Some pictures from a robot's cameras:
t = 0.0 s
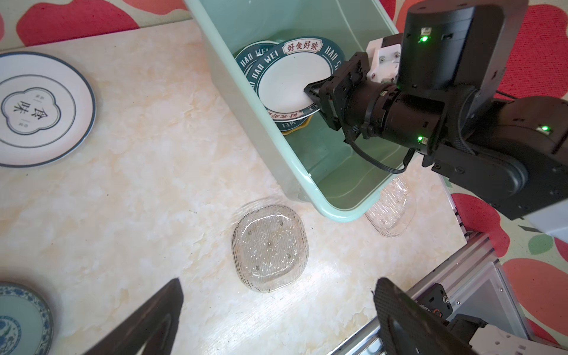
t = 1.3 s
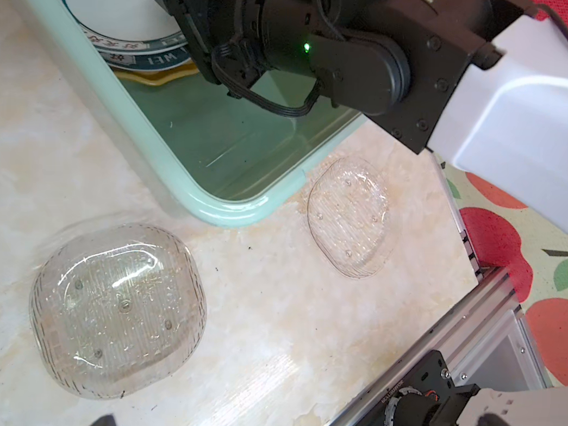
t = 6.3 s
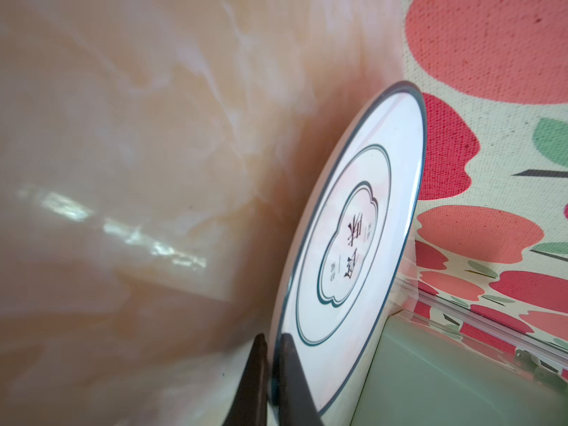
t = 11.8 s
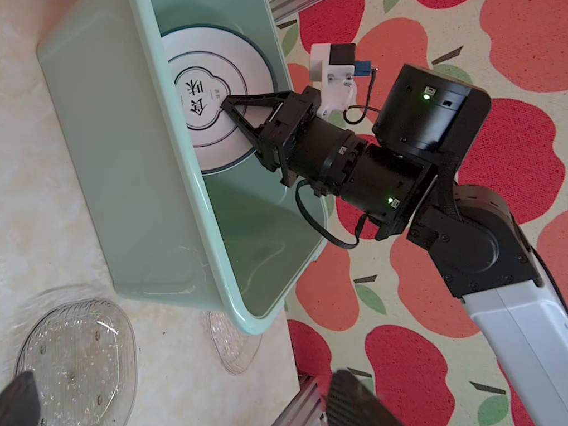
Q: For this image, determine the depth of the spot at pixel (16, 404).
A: About 7.3 centimeters
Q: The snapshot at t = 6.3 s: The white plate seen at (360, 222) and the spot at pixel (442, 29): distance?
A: About 11.8 centimeters
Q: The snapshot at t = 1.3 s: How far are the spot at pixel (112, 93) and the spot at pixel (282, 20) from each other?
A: About 10.4 centimeters
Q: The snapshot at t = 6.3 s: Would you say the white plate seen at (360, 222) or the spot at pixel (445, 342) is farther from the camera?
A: The spot at pixel (445, 342)
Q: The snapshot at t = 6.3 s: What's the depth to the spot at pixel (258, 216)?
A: About 8.3 centimeters
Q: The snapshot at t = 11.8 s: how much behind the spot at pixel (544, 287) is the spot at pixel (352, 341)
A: About 49.8 centimeters
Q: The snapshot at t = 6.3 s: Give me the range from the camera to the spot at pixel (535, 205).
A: About 24.9 centimeters
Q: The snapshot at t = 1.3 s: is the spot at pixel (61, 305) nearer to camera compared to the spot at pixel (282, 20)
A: No
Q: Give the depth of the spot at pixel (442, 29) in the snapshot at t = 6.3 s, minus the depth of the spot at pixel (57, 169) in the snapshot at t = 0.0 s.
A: -18.4 centimeters
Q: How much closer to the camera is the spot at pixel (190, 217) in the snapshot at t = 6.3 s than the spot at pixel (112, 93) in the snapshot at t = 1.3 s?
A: 14.1 centimeters
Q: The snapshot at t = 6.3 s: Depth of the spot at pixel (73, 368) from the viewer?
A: About 5.0 centimeters
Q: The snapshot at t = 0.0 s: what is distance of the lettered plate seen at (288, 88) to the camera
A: About 35.6 centimeters
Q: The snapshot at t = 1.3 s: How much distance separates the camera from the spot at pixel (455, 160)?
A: About 17.2 centimeters
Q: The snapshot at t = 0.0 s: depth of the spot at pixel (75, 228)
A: About 32.4 centimeters
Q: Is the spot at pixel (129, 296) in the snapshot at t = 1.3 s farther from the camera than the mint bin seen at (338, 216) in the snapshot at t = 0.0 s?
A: Yes
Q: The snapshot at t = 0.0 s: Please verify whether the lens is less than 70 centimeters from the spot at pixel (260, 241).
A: Yes
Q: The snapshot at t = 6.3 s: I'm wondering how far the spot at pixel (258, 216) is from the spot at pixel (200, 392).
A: About 6.3 centimeters
